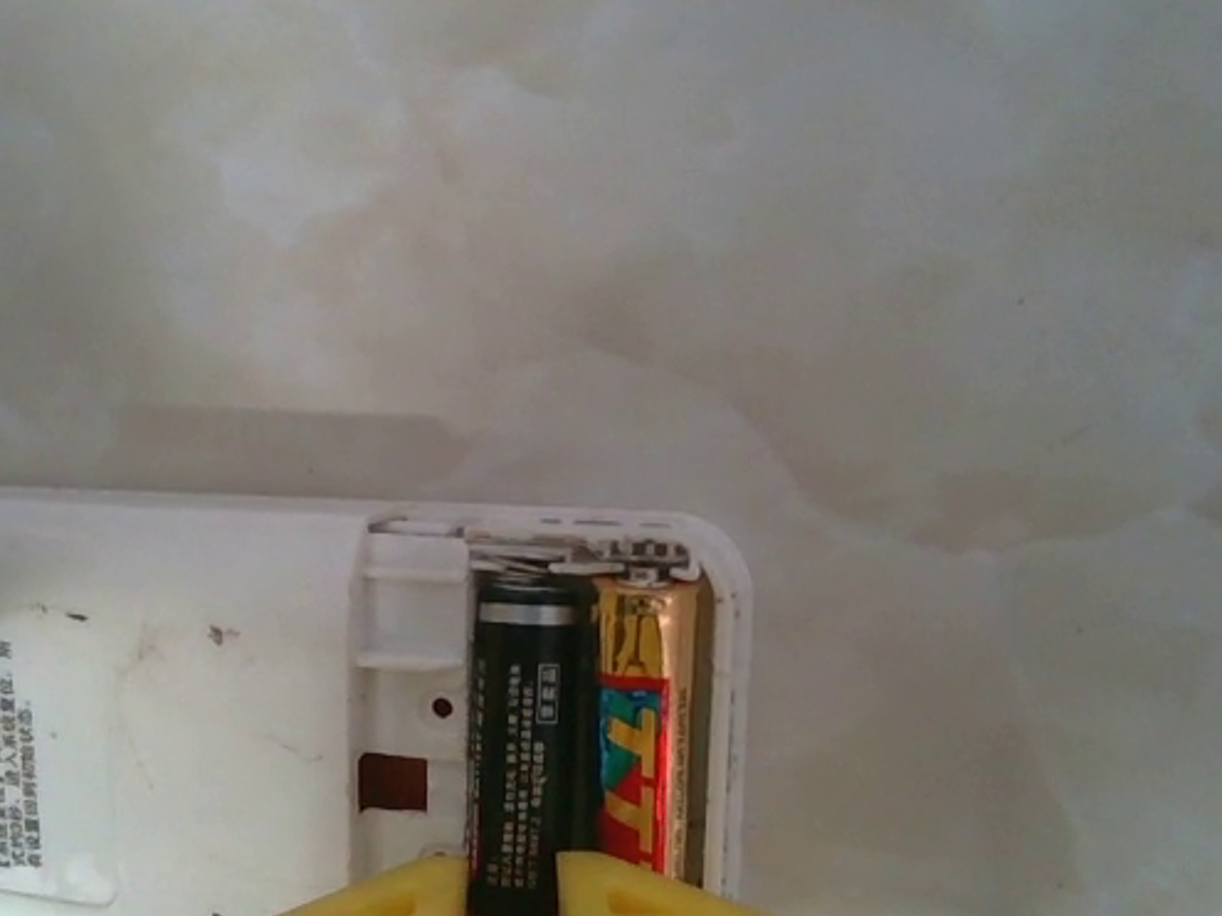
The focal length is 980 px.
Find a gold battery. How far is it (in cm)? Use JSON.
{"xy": [640, 719], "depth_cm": 8.8}
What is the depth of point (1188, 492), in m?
0.086
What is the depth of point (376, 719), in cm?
9.3
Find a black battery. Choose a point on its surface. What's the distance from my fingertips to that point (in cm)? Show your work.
Where the fingertips would meet: at (515, 900), depth ≈ 9.3 cm
Black battery: at (529, 719), depth ≈ 9.0 cm
Ahead = object depth - fingertip depth = 9.0 - 9.3 = -0.3 cm
Right of the fingertips ≈ 0.1 cm
Down from the fingertips ≈ -1.8 cm
Distance = √(ahead² + right² + down²) = √((-0.3)² + 0.1² + (-1.8)²) = 1.8 cm
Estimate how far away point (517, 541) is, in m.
0.096
